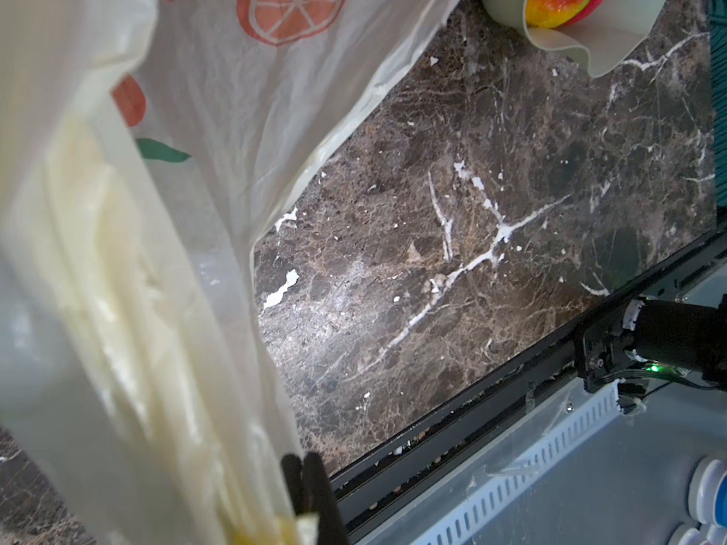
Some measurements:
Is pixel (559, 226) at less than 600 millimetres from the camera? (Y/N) Y
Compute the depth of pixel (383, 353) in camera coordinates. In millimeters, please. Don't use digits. two hundred eighty-eight millimetres
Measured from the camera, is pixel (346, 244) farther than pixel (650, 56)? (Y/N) N
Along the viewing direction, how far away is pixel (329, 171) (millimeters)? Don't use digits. two hundred forty-nine millimetres
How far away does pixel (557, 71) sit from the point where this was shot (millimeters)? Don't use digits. three hundred seventy-five millimetres
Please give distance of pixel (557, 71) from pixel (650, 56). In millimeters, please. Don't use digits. one hundred sixty-eight millimetres
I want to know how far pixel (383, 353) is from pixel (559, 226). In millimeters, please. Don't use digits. two hundred twenty-seven millimetres
